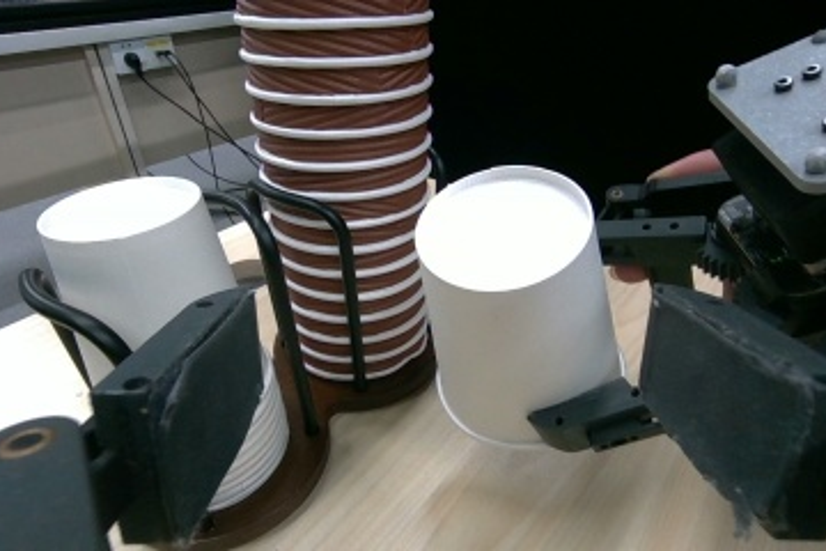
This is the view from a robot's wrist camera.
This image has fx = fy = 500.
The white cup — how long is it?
8.5 centimetres
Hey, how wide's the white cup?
5.8 centimetres
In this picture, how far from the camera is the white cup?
14.7 centimetres
